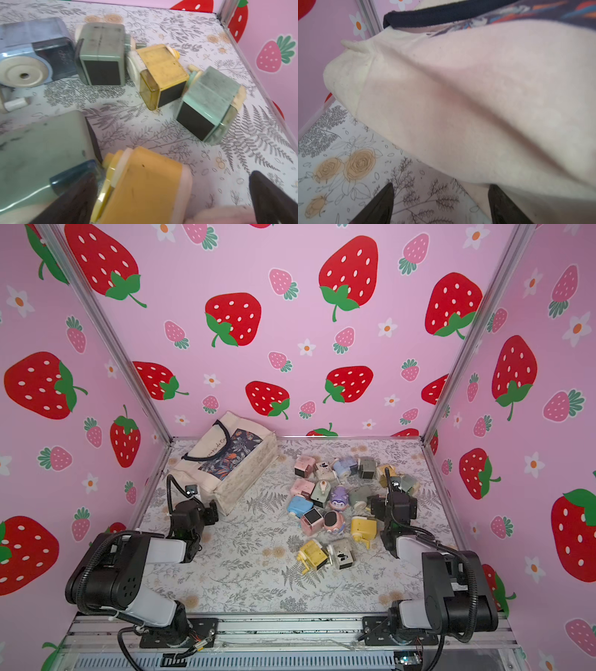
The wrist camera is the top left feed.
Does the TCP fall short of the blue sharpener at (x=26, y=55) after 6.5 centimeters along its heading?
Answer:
yes
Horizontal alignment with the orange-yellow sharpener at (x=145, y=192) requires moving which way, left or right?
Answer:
left
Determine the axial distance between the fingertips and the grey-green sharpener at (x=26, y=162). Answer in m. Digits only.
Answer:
0.018
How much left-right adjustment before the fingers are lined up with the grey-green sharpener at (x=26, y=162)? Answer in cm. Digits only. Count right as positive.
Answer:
-11.0
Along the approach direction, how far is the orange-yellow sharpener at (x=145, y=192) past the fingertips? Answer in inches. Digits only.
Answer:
0.8
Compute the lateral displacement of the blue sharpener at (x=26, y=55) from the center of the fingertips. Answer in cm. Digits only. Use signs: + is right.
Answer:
-16.8
